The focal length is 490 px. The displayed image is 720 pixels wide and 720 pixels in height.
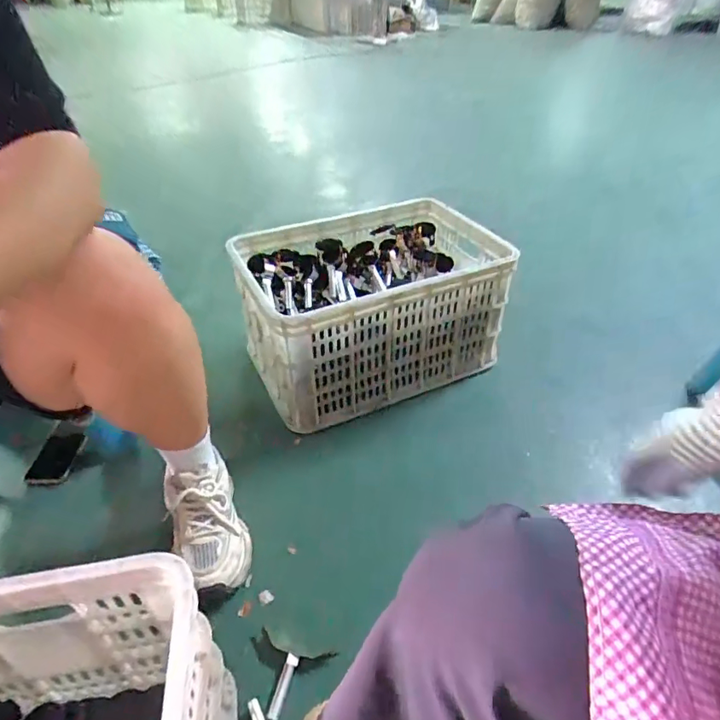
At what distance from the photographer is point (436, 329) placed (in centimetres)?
107.6

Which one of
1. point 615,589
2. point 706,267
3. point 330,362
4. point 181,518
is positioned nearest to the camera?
point 615,589

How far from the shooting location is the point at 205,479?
0.785 m

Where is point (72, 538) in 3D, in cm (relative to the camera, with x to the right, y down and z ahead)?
(-58.6, 36.4, 100.6)

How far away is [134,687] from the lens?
2.136ft

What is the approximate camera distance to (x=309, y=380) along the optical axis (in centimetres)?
98.3

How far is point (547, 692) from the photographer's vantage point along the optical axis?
0.257m

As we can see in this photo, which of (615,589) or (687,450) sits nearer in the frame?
(615,589)

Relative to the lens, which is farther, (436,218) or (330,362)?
(436,218)

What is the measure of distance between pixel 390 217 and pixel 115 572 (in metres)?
1.013

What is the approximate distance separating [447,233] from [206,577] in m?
0.981

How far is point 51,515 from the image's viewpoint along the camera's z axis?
994mm

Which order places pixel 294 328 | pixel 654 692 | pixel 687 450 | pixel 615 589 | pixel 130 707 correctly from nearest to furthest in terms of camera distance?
1. pixel 654 692
2. pixel 615 589
3. pixel 687 450
4. pixel 130 707
5. pixel 294 328

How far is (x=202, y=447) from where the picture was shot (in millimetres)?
806

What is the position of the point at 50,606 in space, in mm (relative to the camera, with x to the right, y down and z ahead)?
(-321, 255, 512)

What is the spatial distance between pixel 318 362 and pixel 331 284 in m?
0.305

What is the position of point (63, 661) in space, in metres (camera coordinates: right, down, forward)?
(-0.353, 0.360, 0.589)

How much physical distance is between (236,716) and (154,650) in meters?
0.147

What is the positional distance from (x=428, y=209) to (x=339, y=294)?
13.83 inches

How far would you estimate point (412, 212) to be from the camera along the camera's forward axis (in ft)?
4.287

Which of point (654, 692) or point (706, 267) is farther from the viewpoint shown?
point (706, 267)

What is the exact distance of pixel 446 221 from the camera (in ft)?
4.260

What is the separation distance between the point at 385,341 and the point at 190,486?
0.465 metres
